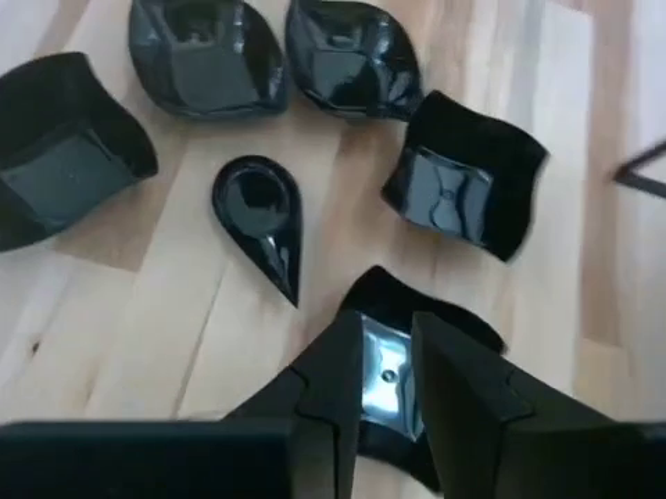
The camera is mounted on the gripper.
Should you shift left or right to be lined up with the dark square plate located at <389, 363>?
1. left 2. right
2
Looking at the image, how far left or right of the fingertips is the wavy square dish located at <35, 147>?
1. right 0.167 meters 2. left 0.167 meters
2
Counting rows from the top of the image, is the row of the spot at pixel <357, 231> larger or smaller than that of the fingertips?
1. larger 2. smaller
2
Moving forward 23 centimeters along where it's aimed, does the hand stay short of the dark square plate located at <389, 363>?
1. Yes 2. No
2
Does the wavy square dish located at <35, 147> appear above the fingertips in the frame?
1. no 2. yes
2
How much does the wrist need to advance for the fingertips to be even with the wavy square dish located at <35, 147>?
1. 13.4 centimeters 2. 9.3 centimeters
1
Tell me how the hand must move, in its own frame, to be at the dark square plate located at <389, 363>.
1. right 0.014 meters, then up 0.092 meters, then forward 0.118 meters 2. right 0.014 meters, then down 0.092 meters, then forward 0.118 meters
2
